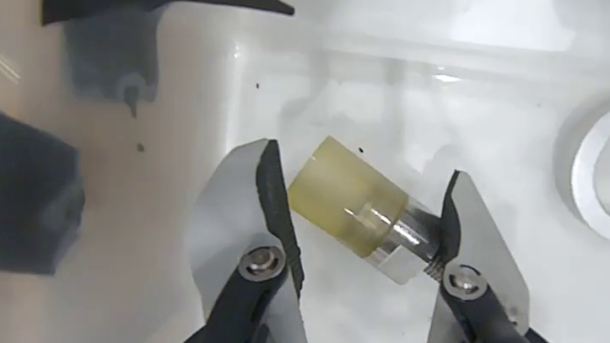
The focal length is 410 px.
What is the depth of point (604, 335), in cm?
15.0
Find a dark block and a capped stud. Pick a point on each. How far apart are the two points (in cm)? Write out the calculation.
Dark block: pixel (1, 186), depth ≈ 7.5 cm
Capped stud: pixel (358, 219), depth ≈ 11.6 cm
Gap across the image ≈ 7.0 cm
Depth gap = 11.6 − 7.5 = 4.1 cm
Straight-line distance = √(gap across the image² + depth gap²) = √(7.0² + 4.1²) = 8.1 cm
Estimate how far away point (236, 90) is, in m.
0.146
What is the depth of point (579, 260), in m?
0.146
